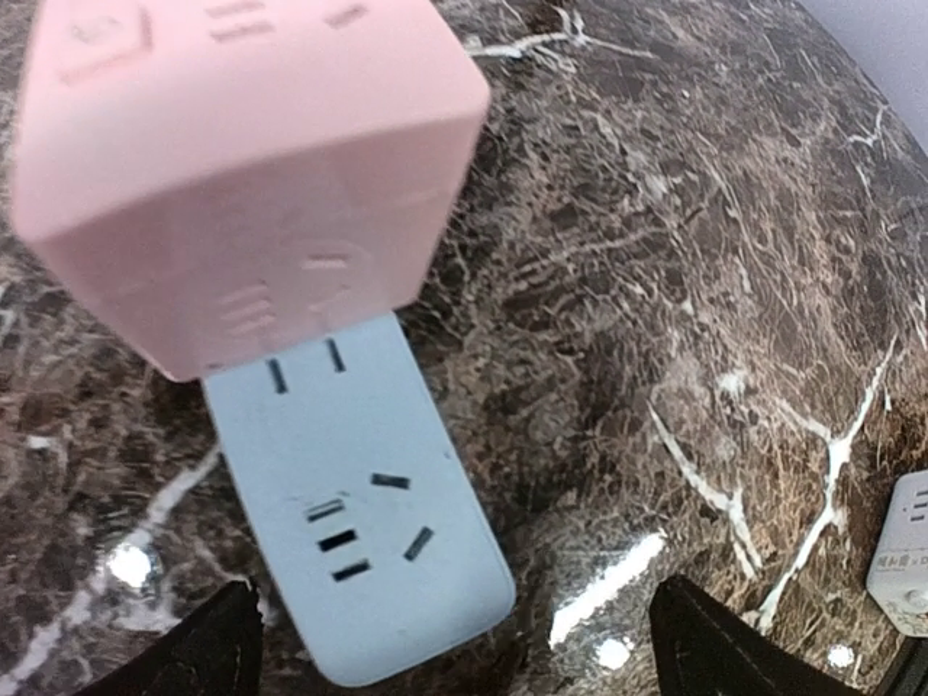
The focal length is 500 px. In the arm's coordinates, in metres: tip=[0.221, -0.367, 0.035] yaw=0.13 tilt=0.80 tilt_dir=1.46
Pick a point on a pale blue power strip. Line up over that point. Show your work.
Pale blue power strip: at (384, 558)
Spot straight below the gripper: (463, 613)
Offset right in the image ~ -0.016 m
Offset up in the image ~ 0.012 m
Image right, in the arm's axes = (cos(yaw), sin(yaw)) = (cos(0.13), sin(0.13)) = (0.992, 0.130)
Image up, in the arm's axes = (-sin(yaw), cos(yaw)) = (-0.130, 0.992)
Move = offset right * image right + offset up * image up = -0.016 * (0.992, 0.130) + 0.012 * (-0.130, 0.992) = (-0.017, 0.010) m
Target = tip + move = (0.221, -0.367) + (-0.017, 0.010) = (0.204, -0.357) m
Length of the move = sqrt((-0.017)**2 + 0.010**2) = 0.01972 m
Already lined up (within 0.02 m)? 0.01972 < 0.02, so yes
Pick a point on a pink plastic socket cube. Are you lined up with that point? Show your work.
Pink plastic socket cube: at (239, 170)
Spot straight below the gripper: (463, 613)
Offset right in the image ~ -0.038 m
Offset up in the image ~ 0.053 m
Image right, in the arm's axes = (cos(yaw), sin(yaw)) = (cos(0.13), sin(0.13)) = (0.992, 0.130)
Image up, in the arm's axes = (-sin(yaw), cos(yaw)) = (-0.130, 0.992)
Move = offset right * image right + offset up * image up = -0.038 * (0.992, 0.130) + 0.053 * (-0.130, 0.992) = (-0.045, 0.048) m
Target = tip + move = (0.221, -0.367) + (-0.045, 0.048) = (0.176, -0.319) m
Length of the move = sqrt((-0.045)**2 + 0.048**2) = 0.066 m
Lined up (within 0.02 m)? 0.066 >= 0.02, so no
